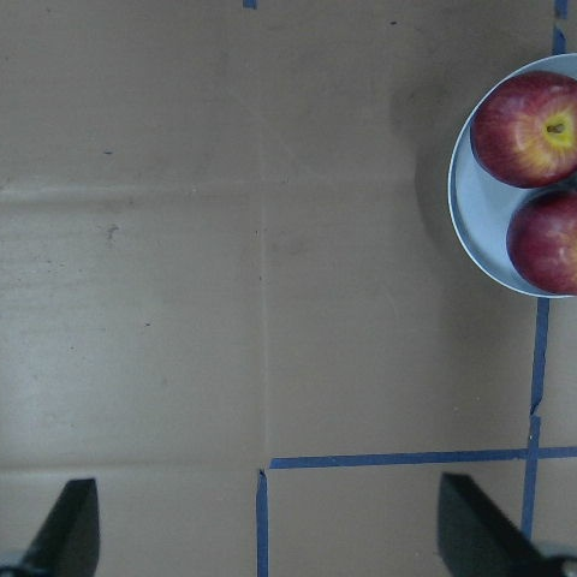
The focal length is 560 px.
To line the gripper up with the plate at (483, 203) in its own frame, it must move ninety-three millimetres up.
To grasp the apple at (535, 129), the jaws have to slide right.
On the wrist cam picture, the apple at (535, 129) is away from where the fingers aim, vertically, by one hundred thirty-nine millimetres up.
I need to move sideways to line up with the plate at (483, 203), and the move is one hundred ninety-one millimetres to the right.
The plate at (483, 203) lies ahead of the gripper tips, along the gripper axis, by two hundred eighty-nine millimetres.
